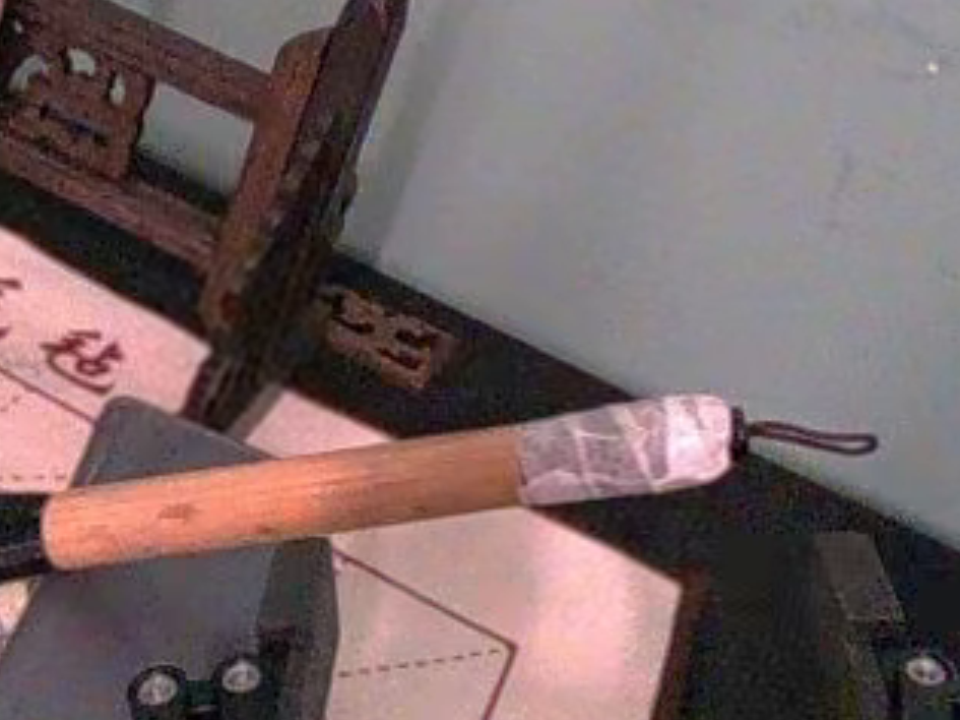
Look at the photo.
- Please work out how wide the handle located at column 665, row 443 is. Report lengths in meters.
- 0.012 m
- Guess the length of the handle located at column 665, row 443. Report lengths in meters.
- 0.113 m
